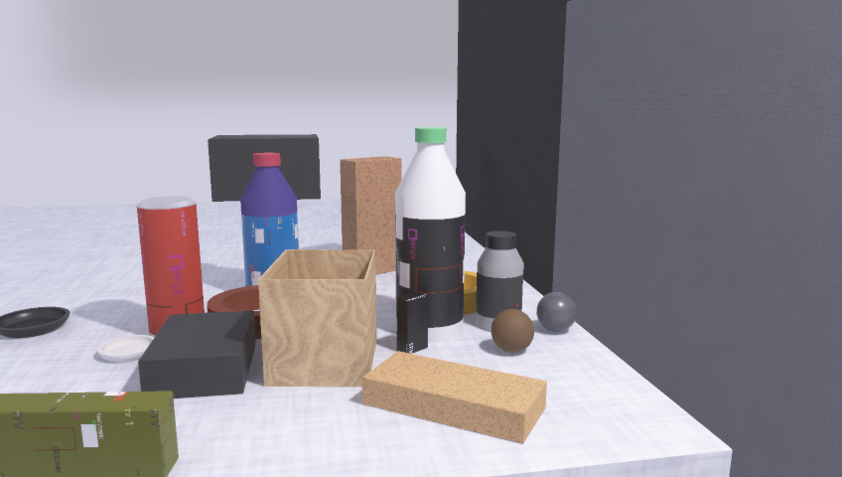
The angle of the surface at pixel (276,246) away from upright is 0 degrees.
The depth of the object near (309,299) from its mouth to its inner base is 9 centimetres.
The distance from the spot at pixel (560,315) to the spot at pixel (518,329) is 7 centimetres.
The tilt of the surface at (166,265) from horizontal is 90 degrees.
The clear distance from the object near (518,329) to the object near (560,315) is 3 centimetres.
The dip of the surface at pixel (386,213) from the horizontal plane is 90 degrees.
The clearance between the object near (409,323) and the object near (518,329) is 6 centimetres.
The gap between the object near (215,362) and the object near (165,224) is 2 centimetres.
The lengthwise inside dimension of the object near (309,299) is 10 centimetres.
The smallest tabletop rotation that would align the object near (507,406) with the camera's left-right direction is 26 degrees.
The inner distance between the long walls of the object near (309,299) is 8 centimetres.
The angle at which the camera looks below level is 13 degrees.
